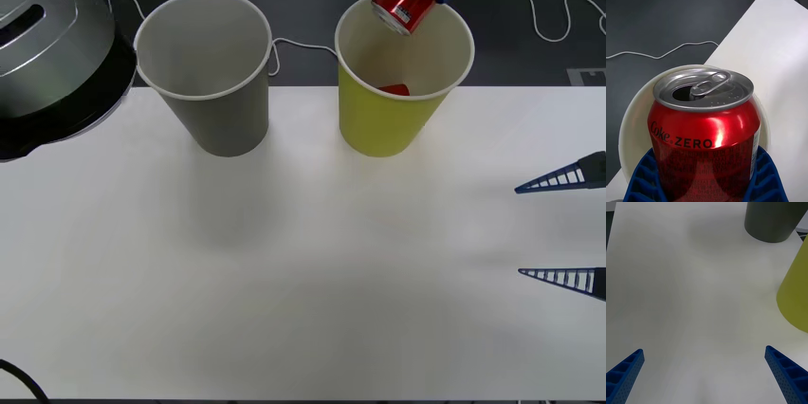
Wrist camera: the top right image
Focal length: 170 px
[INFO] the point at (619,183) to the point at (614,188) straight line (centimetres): 1.6
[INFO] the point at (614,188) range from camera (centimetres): 43.3
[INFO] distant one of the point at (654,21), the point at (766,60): point at (654,21)
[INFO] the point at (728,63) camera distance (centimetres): 50.5
